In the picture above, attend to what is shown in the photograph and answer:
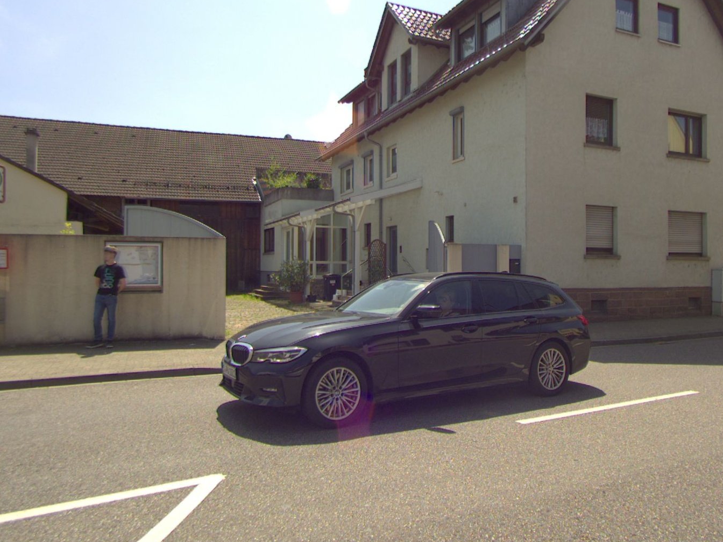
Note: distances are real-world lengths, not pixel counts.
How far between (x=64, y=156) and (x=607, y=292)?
90.2 ft

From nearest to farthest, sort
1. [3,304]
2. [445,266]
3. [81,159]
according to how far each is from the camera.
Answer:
1. [3,304]
2. [445,266]
3. [81,159]

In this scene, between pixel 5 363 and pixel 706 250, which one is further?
pixel 706 250

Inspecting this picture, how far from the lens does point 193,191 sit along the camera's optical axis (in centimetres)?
2809

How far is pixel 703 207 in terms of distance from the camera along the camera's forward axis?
53.3ft

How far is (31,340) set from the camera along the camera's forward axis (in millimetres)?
9447

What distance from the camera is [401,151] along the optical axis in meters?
19.4

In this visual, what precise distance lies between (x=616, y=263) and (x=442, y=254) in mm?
5542

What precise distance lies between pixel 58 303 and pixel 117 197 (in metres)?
18.9

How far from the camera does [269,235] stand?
90.8ft

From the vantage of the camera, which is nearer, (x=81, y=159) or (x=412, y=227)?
(x=412, y=227)

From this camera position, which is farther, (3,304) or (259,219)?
(259,219)

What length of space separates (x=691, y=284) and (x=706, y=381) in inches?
422

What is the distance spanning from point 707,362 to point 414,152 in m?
12.0

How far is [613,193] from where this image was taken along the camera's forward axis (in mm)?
14725

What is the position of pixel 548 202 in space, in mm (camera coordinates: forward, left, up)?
(13836, -4918, 1728)

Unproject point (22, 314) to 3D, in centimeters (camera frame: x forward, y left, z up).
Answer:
(939, 598, -74)

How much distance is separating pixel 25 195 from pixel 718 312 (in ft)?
71.3

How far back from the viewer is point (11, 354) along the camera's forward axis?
8582 mm

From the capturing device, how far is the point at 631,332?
12.2 meters

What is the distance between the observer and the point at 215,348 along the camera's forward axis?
956 cm

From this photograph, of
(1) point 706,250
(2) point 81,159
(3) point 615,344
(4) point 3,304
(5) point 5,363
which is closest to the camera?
(5) point 5,363

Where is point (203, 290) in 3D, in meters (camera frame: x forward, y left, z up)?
(10.55, 3.14, -0.37)
